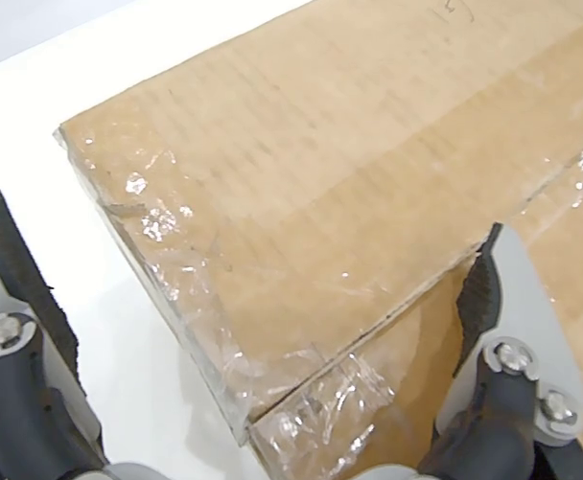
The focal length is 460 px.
Question: Point column 396, row 108 is how far from the camera? Measure in metres. Return JSON.
Answer: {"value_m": 0.163}

Question: If I'm looking through this camera, how far away is point column 435, row 80? Measure in metres. Return JSON.
Answer: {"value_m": 0.171}

Question: Find the distance between point column 435, row 80 and point column 531, row 90. Measure in metres. Return JSON.
Answer: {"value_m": 0.035}

Question: How far away from the viewer does point column 146, row 194 sit? Measure in metres. Return JSON.
Answer: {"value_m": 0.139}

